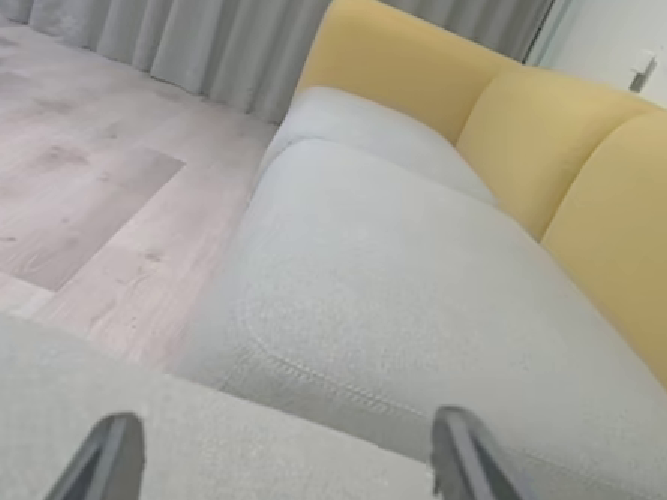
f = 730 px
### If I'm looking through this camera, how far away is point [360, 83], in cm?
about 286.6 cm

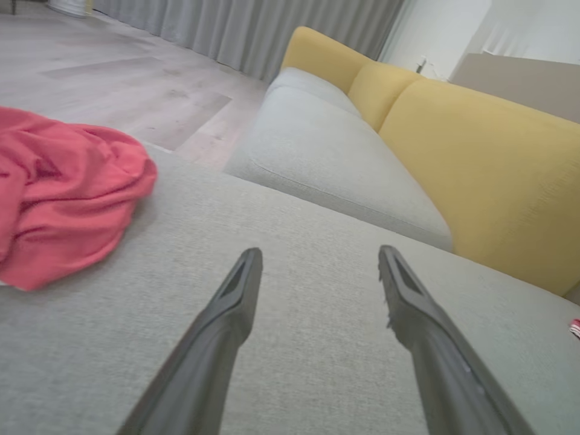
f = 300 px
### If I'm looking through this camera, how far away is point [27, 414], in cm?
about 14.1 cm

